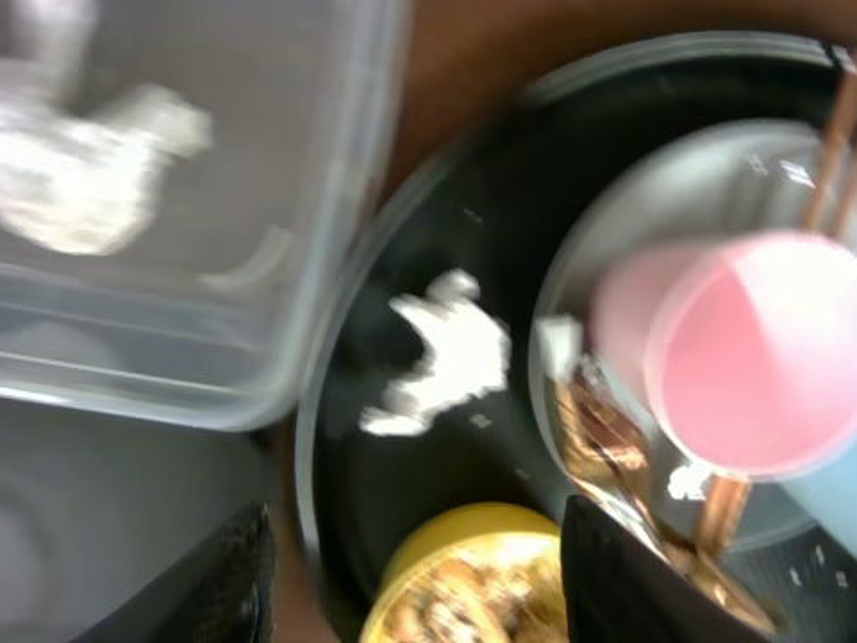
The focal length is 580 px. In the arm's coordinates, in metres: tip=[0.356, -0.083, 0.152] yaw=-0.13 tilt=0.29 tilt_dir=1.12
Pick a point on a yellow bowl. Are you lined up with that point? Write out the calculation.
Yellow bowl: at (470, 526)
Spot straight below the gripper: (386, 332)
Error right in the picture ~ 0.038 m
Error up in the picture ~ -0.087 m
Picture right, in the arm's axes = (cos(yaw), sin(yaw)) = (cos(-0.13), sin(-0.13)) = (0.992, -0.130)
Picture up, in the arm's axes = (-sin(yaw), cos(yaw)) = (0.130, 0.992)
Move = error right * picture right + error up * picture up = 0.038 * (0.992, -0.130) + (-0.087) * (0.130, 0.992) = (0.026, -0.091) m
Target = tip + move = (0.356, -0.083) + (0.026, -0.091) = (0.382, -0.174) m
Distance to move = sqrt(0.026**2 + (-0.091)**2) = 0.095 m
Lined up (within 0.02 m)? 0.095 >= 0.02, so no
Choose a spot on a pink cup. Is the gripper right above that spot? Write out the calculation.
Pink cup: at (745, 333)
Spot straight below the gripper: (386, 332)
Error right in the picture ~ 0.107 m
Error up in the picture ~ 0.016 m
Picture right, in the arm's axes = (cos(yaw), sin(yaw)) = (cos(-0.13), sin(-0.13)) = (0.992, -0.130)
Picture up, in the arm's axes = (-sin(yaw), cos(yaw)) = (0.130, 0.992)
Move = error right * picture right + error up * picture up = 0.107 * (0.992, -0.130) + 0.016 * (0.130, 0.992) = (0.108, 0.002) m
Target = tip + move = (0.356, -0.083) + (0.108, 0.002) = (0.464, -0.081) m
Distance to move = sqrt(0.108**2 + 0.002**2) = 0.108 m
Lined up (within 0.02 m)? 0.108 >= 0.02, so no
